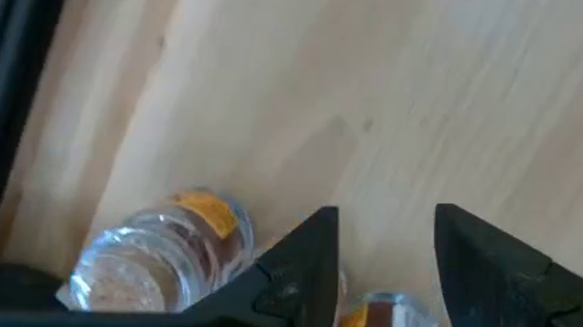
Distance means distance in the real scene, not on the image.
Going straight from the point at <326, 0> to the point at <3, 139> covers 199 mm.
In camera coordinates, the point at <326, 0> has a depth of 167 mm.
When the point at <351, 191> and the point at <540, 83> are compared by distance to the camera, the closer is the point at <540, 83>.
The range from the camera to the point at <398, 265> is 178 mm.
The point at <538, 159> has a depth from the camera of 157 mm.
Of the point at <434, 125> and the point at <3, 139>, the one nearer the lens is the point at <434, 125>.
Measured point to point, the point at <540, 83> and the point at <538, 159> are 28 mm apart.
